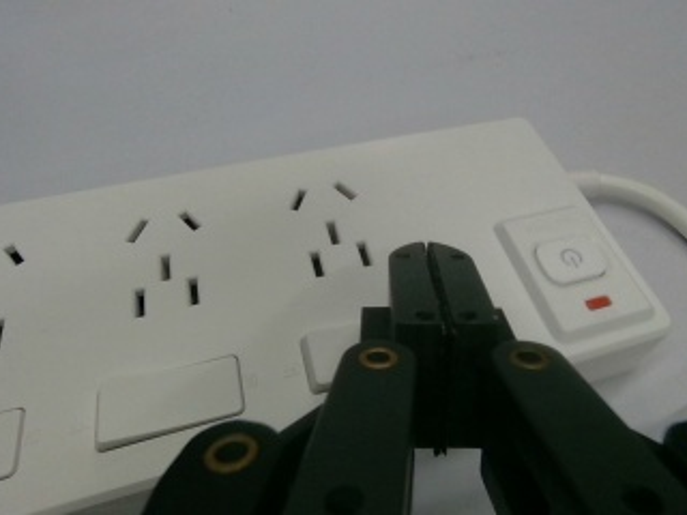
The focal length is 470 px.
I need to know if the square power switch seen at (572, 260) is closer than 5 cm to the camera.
no
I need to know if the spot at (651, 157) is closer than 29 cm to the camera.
yes
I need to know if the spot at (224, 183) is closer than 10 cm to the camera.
no
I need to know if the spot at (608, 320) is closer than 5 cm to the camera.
no
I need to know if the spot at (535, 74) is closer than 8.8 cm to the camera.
no
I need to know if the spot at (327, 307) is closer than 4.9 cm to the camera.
no
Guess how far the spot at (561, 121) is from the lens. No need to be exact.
19 cm
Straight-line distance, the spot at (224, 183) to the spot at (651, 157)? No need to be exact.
16 cm
